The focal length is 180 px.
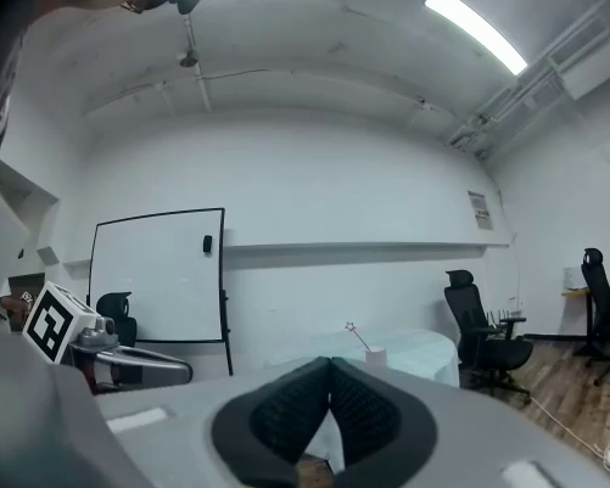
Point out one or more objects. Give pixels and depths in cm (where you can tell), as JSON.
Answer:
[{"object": "cup", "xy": [375, 354], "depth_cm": 57.8}, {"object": "stick", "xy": [353, 330]}]

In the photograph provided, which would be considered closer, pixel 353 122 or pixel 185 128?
pixel 185 128

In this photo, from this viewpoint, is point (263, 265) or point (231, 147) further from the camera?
point (231, 147)

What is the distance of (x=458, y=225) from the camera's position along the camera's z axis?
1718 millimetres

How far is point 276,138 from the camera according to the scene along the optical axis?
1.749 m

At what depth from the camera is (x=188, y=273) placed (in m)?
1.155

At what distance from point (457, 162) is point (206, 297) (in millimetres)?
3376

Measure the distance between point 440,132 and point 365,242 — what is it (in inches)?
88.43

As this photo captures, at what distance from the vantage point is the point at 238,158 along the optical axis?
1.633 meters

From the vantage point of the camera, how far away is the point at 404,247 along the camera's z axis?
5.678 ft

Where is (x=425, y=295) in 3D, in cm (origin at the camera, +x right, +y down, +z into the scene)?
(124.3, 51.4, 160.5)

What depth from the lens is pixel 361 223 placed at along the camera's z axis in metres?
1.563

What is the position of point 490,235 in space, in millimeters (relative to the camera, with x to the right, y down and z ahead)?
(2470, -194, 1767)

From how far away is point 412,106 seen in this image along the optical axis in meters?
1.781

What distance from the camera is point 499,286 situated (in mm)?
1634

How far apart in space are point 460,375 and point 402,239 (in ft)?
5.385

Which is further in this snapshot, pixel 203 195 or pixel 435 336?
pixel 203 195

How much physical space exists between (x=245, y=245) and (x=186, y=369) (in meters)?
1.280
